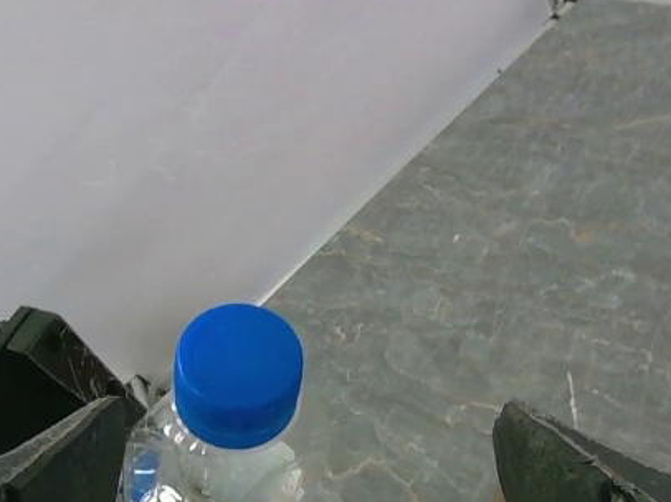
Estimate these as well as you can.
1. width check, the blue cap vs 2 inches: is it wider
(yes/no)
no
